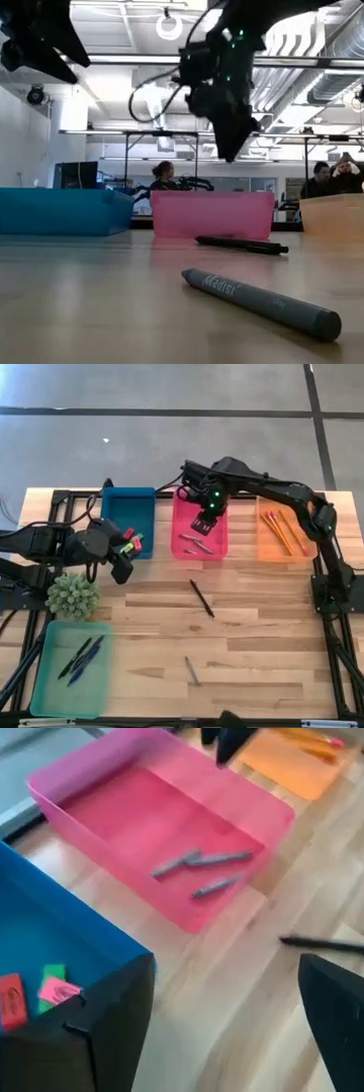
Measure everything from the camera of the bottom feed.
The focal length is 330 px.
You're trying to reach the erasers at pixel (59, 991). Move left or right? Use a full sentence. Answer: Measured against the claw, the erasers at pixel (59, 991) lies left.
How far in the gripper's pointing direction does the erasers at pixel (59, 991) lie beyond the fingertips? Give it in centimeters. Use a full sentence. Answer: The axial distance from the jaws to the erasers at pixel (59, 991) is 15.6 cm.
